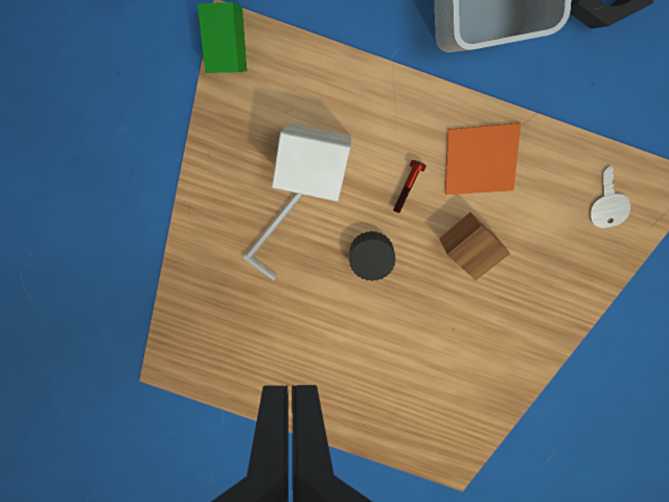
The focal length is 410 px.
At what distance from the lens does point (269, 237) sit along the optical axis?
33.3cm

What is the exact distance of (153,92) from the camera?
29.2 cm

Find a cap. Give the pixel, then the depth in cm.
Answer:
[371, 255], 31.7 cm

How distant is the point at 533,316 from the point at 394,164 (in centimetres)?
17.1

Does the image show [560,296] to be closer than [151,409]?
Yes

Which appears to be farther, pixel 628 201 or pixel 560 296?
pixel 560 296

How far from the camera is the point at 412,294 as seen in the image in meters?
0.349

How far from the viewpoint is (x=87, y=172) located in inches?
12.54

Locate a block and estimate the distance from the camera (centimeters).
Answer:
(310, 161), 26.2 centimeters

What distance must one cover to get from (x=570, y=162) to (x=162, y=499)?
550 millimetres

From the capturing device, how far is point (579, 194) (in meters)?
0.310

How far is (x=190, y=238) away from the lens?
1.104 ft

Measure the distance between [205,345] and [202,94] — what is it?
0.224m

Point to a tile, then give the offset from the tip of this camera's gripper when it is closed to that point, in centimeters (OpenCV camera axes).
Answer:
(482, 158), offset (11.5, -11.1, 18.0)

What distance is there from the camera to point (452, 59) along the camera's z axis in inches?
10.98

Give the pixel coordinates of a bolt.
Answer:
(409, 183)

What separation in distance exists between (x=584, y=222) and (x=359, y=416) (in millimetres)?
257

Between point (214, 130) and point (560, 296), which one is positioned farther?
point (560, 296)

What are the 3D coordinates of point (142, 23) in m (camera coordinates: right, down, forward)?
(-0.133, -0.157, 0.274)

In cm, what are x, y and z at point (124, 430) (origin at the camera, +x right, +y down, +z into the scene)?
(-23.4, 20.0, 43.9)

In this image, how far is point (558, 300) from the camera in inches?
13.60

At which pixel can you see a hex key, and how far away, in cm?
(267, 235), 32.7 cm
